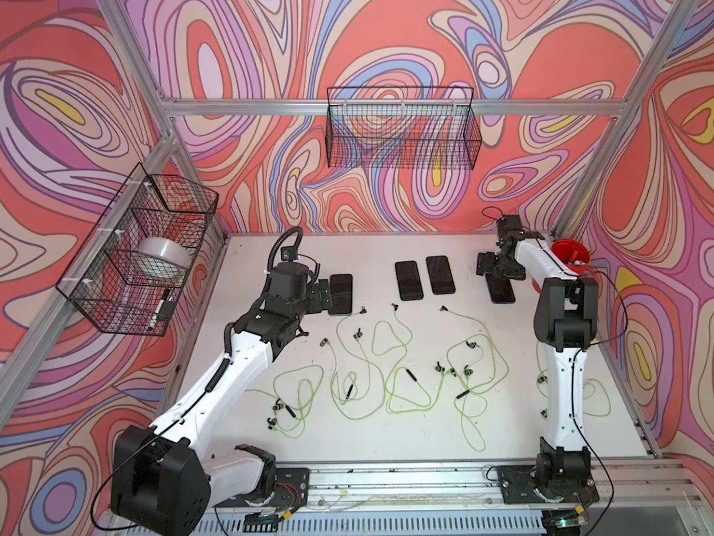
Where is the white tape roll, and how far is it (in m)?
(160, 255), 0.742 m
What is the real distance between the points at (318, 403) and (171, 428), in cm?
48.1
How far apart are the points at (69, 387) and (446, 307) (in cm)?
87.3
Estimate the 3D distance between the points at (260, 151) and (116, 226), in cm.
44.4
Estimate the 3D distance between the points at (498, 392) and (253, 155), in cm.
93.9
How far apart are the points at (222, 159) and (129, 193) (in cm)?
31.6
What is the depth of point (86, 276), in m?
0.639
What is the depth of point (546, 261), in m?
0.727
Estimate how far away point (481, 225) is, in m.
1.248
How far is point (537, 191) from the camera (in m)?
1.143
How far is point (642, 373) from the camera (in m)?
0.890
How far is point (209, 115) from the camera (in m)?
0.947
